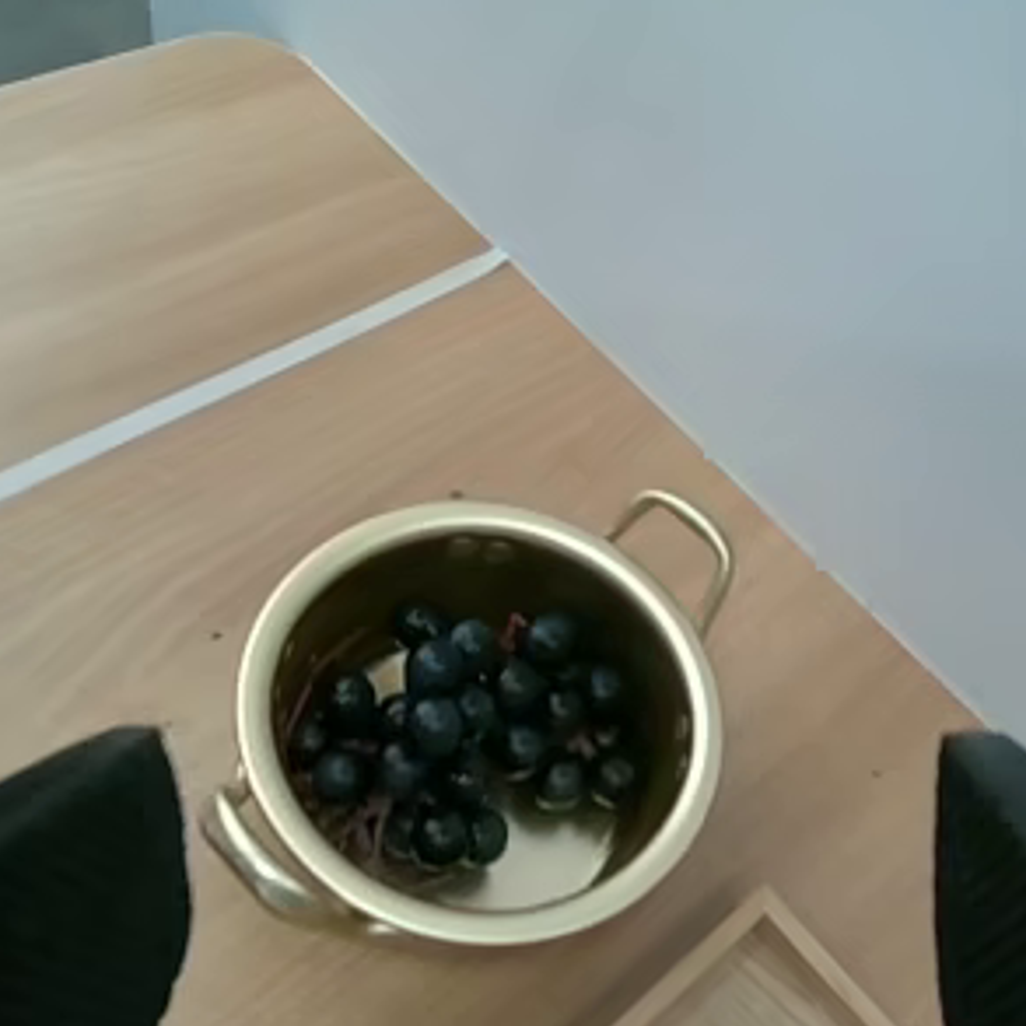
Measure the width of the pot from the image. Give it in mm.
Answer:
165 mm
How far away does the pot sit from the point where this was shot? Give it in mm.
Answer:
473 mm
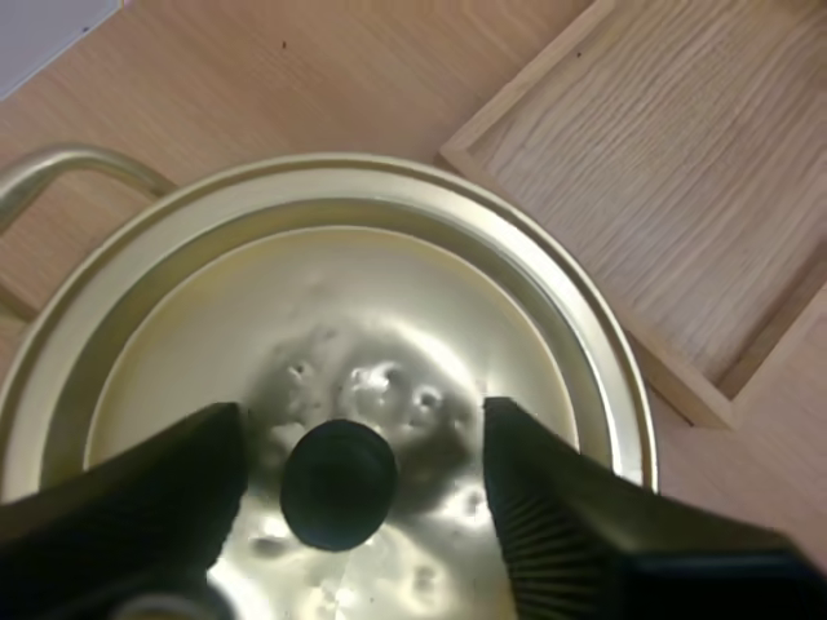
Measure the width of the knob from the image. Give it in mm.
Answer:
25 mm
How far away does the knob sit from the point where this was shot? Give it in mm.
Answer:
109 mm
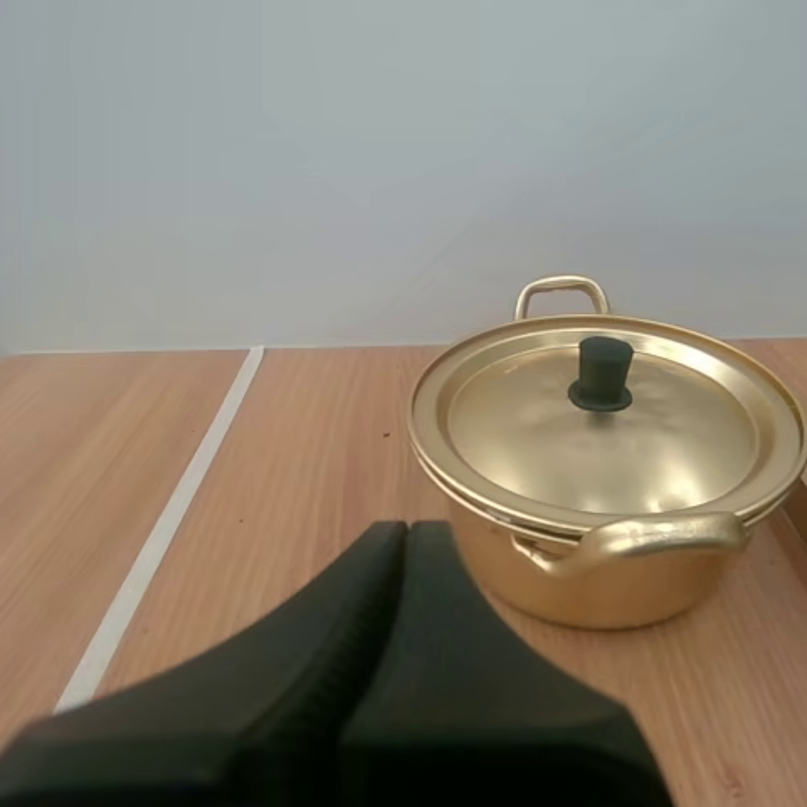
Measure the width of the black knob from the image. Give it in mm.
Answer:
20 mm
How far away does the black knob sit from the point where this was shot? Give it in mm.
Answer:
270 mm
